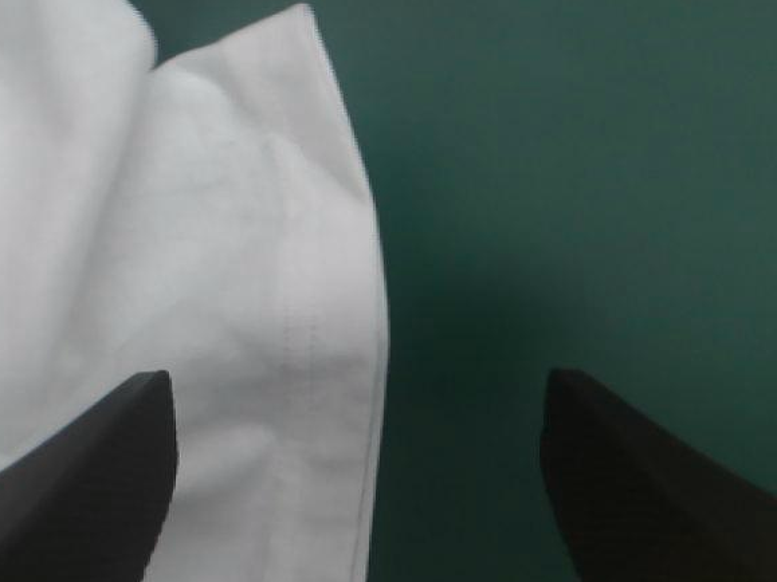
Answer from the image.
Q1. Sideways adjustment for the stitched sleeve hem seen at (322, 342)?
A1. Left: 0.007 m.

Q2. Along the approach direction, how far must the gripper still advance to reach the stitched sleeve hem seen at (322, 342)?
(1) 0.041 m
(2) 0.075 m
A2. 1

